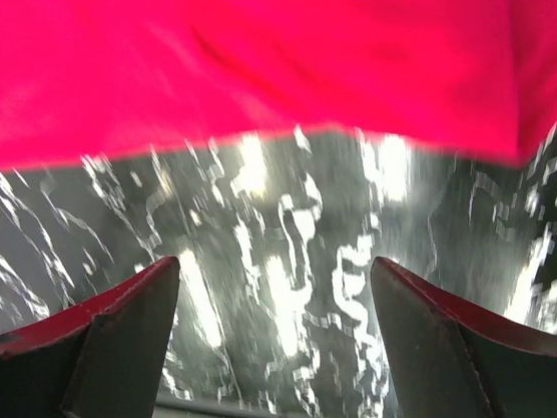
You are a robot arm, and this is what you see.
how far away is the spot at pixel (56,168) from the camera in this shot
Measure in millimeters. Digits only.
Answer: 286
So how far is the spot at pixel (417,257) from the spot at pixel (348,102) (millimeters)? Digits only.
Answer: 117
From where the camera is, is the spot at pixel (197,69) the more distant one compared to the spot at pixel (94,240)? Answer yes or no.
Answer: No
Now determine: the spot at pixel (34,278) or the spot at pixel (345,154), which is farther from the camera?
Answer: spot at pixel (34,278)
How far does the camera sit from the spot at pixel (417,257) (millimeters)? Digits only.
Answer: 260
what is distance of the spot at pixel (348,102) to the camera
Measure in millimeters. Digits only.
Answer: 206
